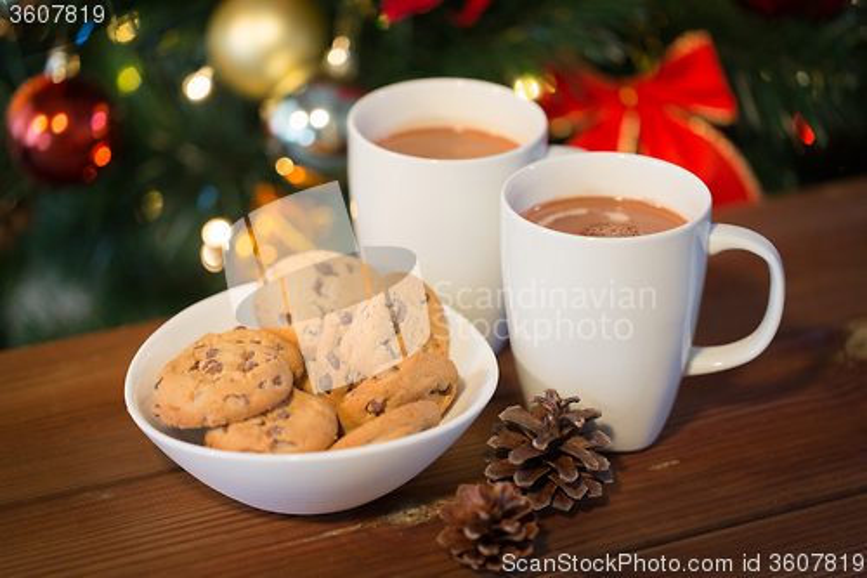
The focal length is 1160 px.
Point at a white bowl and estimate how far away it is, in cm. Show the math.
Location: (306, 467)
Edge pixels: (132, 415), (458, 436)
Span in pixels = √((458 - 132)² + (436 - 415)²) = 327 px
Actual span ≈ 12.8 cm
Distance = focal length · actual span / span in pixels = 1160 · 12.8 / 327 = 45.4 cm
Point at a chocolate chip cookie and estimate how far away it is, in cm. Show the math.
Location: (226, 379)
Edge pixels: (153, 403), (299, 354)
Span in pixels = √((299 - 153)² + (403 - 354)²) = 154 px
Actual span ≈ 6.2 cm
Distance = focal length · actual span / span in pixels = 1160 · 6.2 / 154 = 46.7 cm
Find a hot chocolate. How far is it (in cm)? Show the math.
Location: (604, 216)
Edge pixels: (522, 214), (685, 219)
Span in pixels = √((685 - 522)² + (219 - 214)²) = 163 px
Actual span ≈ 7.4 cm
Distance = focal length · actual span / span in pixels = 1160 · 7.4 / 163 = 52.7 cm
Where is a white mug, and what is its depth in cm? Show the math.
Location: (619, 292)
Edge pixels: (574, 157), (658, 434)
Span in pixels = √((658 - 574)² + (434 - 157)²) = 289 px
Actual span ≈ 12.4 cm
Distance = focal length · actual span / span in pixels = 1160 · 12.4 / 289 = 49.8 cm
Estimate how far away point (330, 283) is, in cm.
51.6
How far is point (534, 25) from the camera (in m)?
0.66
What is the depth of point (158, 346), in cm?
50.7
